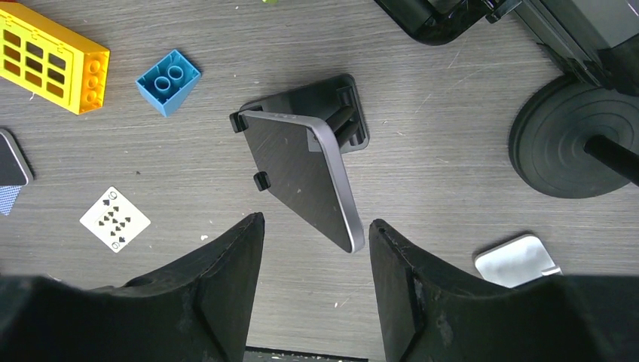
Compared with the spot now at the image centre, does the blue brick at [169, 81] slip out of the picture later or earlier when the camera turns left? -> later
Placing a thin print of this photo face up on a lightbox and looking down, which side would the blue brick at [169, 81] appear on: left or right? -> left
